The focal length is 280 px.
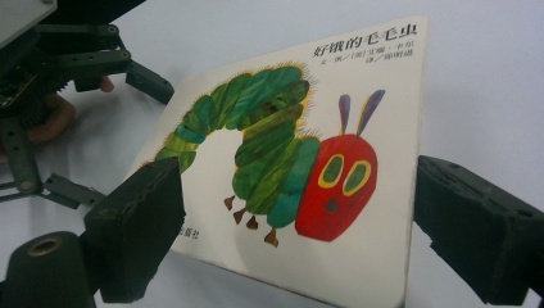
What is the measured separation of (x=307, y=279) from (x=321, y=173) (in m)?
0.03

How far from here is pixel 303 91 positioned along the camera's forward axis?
134 mm

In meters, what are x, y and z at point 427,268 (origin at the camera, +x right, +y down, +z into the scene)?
(0.075, 0.055, 0.132)

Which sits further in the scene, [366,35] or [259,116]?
[259,116]

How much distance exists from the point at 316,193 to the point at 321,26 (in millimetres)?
190

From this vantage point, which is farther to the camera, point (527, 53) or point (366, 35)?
point (527, 53)

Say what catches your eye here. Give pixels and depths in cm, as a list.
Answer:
- cover [289,159]: 11.1 cm

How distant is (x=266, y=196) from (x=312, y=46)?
0.09 metres

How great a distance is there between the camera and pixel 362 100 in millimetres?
104

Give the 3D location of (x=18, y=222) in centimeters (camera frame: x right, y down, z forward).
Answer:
(-19.4, 5.3, 21.2)

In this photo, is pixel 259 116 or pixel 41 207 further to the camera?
pixel 41 207

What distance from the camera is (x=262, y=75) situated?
6.64 inches

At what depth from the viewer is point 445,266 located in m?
0.13

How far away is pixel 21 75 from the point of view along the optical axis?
0.18 meters

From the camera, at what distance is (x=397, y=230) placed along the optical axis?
7.6 centimetres

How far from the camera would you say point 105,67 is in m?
0.21

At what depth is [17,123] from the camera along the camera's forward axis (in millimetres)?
172
